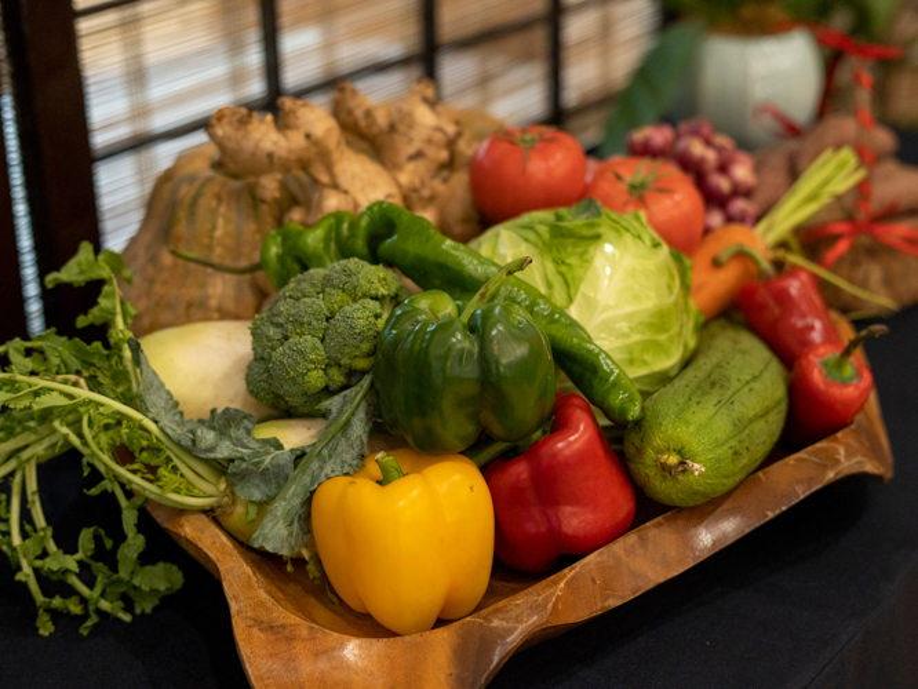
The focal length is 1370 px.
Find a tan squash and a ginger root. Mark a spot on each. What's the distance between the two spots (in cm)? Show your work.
Tan squash: at (240, 208), depth ≈ 87.2 cm
Ginger root: at (301, 152), depth ≈ 85.1 cm
Gap across the image ≈ 5.3 cm
Depth gap = 87.2 − 85.1 = 2.1 cm
Distance = √(gap across the image² + depth gap²) = √(5.3² + 2.1²) = 5.7 cm
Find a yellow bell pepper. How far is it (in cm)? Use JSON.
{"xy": [407, 538], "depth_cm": 64.7}
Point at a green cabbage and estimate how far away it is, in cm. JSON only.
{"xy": [607, 284], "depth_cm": 76.9}
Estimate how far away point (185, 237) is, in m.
0.863
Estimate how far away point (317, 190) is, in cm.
85.7
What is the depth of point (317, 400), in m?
0.722
